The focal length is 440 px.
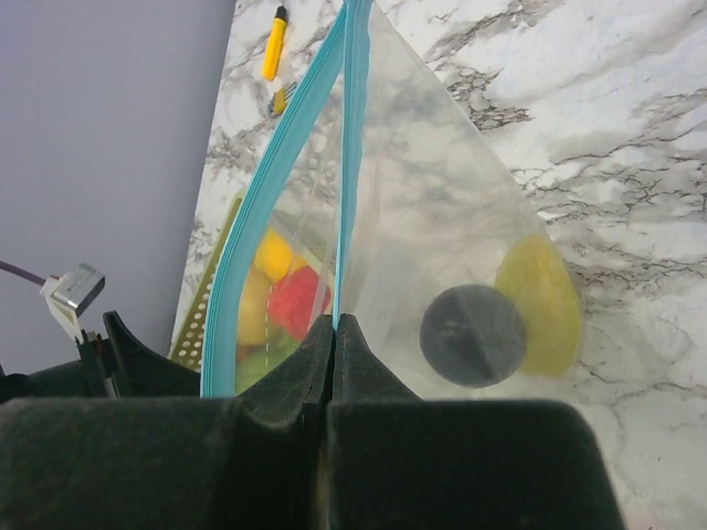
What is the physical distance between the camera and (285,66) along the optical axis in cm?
59.8

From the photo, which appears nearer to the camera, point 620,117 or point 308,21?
point 620,117

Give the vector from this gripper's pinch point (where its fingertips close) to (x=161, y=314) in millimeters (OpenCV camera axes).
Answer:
(-344, 64, 627)

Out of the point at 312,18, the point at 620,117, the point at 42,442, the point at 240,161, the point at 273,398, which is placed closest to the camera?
the point at 42,442

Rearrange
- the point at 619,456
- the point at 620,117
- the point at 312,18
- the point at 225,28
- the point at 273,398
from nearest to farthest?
the point at 273,398, the point at 619,456, the point at 620,117, the point at 312,18, the point at 225,28

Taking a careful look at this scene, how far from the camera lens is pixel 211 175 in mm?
705

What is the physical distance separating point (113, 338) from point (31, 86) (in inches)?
17.86

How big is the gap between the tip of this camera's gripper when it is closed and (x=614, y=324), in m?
0.236

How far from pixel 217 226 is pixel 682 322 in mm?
593

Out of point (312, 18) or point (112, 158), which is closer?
point (312, 18)

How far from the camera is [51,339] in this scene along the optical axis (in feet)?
2.176

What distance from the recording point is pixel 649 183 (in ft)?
0.955

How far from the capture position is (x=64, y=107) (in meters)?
0.622

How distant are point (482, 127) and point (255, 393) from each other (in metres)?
0.358

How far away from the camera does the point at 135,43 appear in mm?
673

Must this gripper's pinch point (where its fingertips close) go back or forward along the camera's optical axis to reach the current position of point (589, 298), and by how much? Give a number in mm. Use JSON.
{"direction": "forward", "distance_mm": 159}

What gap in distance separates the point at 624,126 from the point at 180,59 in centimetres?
68.9

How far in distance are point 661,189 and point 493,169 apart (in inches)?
4.89

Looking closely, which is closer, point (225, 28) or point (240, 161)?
point (240, 161)

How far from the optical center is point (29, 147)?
60.2 cm

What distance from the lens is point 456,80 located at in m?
0.405

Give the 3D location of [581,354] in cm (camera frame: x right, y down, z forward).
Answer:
(16.1, 6.3, 30.8)

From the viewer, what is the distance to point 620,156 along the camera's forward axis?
0.304 meters

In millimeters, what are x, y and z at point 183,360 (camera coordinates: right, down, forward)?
(-229, 124, 573)

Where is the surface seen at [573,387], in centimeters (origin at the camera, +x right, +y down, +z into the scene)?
(15.6, 8.6, 30.9)

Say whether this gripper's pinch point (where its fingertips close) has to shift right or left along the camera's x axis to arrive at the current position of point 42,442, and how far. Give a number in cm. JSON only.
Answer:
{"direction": "left", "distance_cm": 1.8}

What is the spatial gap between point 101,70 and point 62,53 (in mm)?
50
